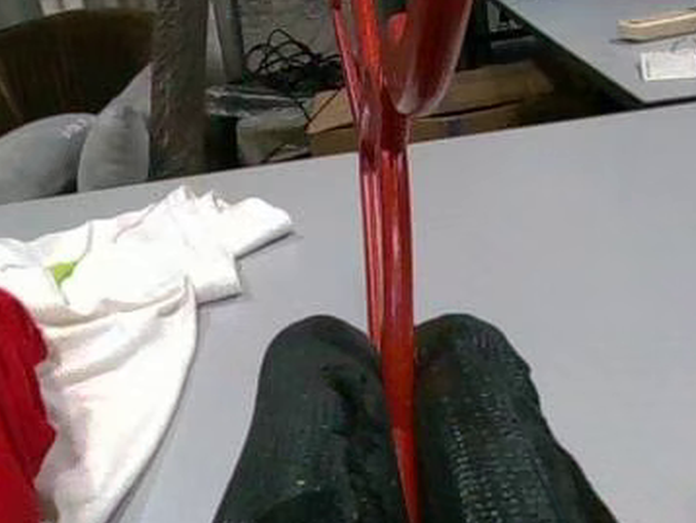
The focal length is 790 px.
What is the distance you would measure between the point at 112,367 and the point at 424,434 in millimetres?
340

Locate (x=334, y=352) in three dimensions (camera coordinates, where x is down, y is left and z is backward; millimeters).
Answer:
(9, 2, -81)

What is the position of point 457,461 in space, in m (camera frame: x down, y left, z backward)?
(0.017, -0.009, -0.066)

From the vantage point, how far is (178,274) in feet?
1.525

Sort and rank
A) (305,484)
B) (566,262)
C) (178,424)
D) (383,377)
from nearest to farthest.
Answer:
(305,484) < (383,377) < (178,424) < (566,262)

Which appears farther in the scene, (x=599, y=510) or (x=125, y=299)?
(x=125, y=299)

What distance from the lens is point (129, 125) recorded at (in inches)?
53.48

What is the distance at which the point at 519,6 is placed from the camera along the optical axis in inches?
45.88

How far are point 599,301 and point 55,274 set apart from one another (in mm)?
310

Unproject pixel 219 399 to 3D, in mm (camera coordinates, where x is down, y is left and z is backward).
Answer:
(64, 60, -366)

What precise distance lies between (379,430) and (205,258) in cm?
42.4

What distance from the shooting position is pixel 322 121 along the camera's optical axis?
1.353m

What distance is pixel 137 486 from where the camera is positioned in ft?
1.043

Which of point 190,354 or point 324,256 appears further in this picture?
point 324,256

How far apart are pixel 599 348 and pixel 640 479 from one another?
0.085 meters

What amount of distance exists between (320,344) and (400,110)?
25 mm

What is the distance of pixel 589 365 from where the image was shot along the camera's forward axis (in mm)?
342

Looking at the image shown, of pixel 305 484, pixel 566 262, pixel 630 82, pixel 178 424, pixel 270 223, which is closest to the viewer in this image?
pixel 305 484

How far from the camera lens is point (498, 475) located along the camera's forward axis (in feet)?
0.206

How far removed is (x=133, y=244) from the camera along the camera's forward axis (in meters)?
0.512

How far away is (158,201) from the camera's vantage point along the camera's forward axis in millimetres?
638

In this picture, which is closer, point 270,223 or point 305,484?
point 305,484

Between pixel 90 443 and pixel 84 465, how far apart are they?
0.053ft
